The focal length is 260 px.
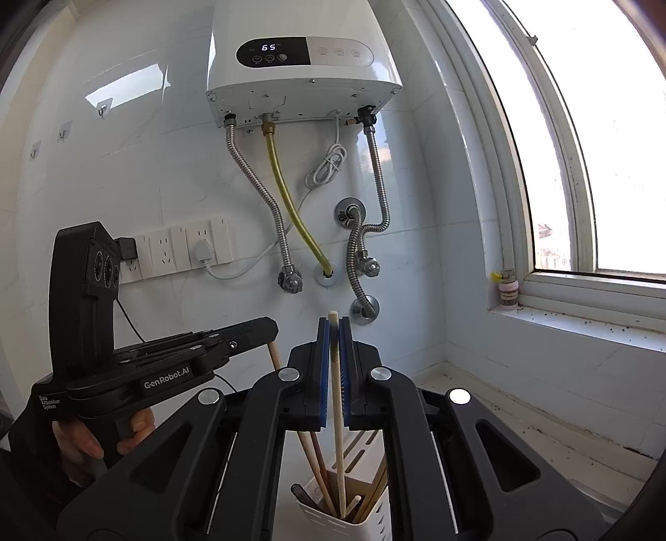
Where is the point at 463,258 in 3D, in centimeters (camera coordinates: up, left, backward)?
(1.0, -29.0, -51.0)

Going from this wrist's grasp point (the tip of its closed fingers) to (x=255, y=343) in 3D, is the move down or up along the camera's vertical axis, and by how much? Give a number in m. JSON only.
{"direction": "down", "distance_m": 0.019}

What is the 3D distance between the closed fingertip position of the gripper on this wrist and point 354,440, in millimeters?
221

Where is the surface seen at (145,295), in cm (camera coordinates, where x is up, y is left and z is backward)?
(-6.7, 38.1, -42.0)

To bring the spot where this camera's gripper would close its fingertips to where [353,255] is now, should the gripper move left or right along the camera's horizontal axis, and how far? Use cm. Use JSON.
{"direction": "right", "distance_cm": 3.6}

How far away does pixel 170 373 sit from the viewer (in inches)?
3.65

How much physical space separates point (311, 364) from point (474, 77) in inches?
25.04

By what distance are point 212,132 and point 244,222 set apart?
0.209 meters

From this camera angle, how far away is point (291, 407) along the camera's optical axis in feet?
0.209

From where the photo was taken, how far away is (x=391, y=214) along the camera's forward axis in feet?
1.802

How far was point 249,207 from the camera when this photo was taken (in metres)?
0.468

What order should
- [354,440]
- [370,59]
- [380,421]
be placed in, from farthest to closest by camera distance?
1. [370,59]
2. [354,440]
3. [380,421]

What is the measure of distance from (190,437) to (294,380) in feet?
0.124

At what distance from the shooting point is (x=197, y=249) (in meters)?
0.424

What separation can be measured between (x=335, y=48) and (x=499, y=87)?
363mm

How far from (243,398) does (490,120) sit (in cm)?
60.6

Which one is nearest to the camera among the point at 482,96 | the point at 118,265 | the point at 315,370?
the point at 315,370

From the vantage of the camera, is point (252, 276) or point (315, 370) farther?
point (252, 276)

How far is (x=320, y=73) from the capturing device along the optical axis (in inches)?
12.78

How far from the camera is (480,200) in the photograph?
44.2 centimetres

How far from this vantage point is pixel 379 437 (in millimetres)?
256

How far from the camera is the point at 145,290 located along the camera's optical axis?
0.420 metres

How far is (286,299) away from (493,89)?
2.103 ft

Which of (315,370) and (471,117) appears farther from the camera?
(471,117)

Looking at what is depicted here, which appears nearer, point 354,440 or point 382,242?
point 354,440

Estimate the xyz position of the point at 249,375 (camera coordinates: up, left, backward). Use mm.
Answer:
(-238, 173, -486)

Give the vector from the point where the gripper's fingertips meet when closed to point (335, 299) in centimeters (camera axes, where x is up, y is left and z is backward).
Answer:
(-3.8, -0.7, -39.6)
